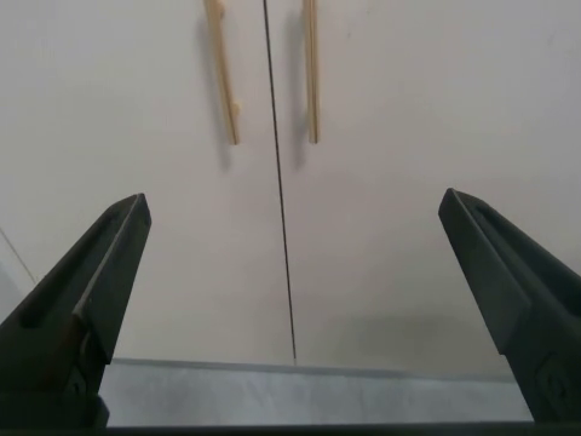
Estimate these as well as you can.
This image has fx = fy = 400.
the spot at pixel x=459, y=338 distance from viewpoint: 645 mm
camera-to-spot at pixel x=416, y=181 distance: 448 mm
estimated 3D distance, the spot at pixel x=416, y=181 to the spot at pixel x=320, y=217: 119 mm
farther from lens, the spot at pixel x=159, y=127 or the spot at pixel x=268, y=394: The spot at pixel x=268, y=394
farther target (the spot at pixel x=320, y=217, the spot at pixel x=423, y=136): The spot at pixel x=320, y=217
